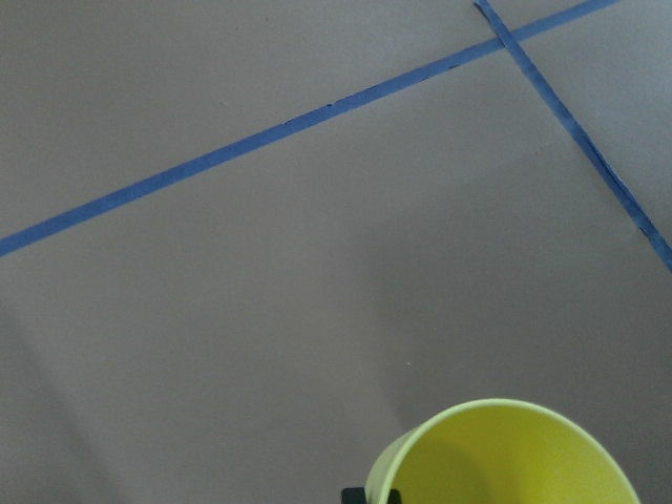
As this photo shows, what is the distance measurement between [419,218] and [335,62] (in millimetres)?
120

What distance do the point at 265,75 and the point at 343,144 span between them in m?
0.070

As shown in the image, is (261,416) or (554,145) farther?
(554,145)

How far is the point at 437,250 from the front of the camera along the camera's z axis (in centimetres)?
28.5

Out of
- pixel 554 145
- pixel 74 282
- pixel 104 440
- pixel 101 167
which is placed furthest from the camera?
pixel 554 145

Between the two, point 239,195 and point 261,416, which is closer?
point 261,416

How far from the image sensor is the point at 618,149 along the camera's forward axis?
31.3 centimetres

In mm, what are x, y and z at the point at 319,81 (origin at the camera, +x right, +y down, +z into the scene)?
(-11, -112, 316)

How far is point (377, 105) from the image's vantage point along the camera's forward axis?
1.026 ft

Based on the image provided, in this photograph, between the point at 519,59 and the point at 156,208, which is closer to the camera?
the point at 156,208

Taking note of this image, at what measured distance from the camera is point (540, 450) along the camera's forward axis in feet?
0.605

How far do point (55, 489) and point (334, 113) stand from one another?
0.837 feet

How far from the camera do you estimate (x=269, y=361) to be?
26.1 cm

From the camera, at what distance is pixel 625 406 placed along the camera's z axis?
264mm

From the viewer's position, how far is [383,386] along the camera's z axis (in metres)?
0.260

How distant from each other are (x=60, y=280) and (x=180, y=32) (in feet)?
0.578

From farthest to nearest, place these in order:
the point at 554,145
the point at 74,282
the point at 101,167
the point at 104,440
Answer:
the point at 554,145 > the point at 101,167 > the point at 74,282 > the point at 104,440

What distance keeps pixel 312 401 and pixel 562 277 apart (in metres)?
0.160

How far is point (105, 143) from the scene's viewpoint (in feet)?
0.962

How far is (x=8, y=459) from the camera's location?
0.239m

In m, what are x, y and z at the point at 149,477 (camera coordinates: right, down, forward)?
(-0.092, 0.110, 0.241)

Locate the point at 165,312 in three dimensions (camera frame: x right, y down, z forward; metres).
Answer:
(-0.093, 0.031, 0.265)

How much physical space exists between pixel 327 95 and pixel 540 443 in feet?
0.760
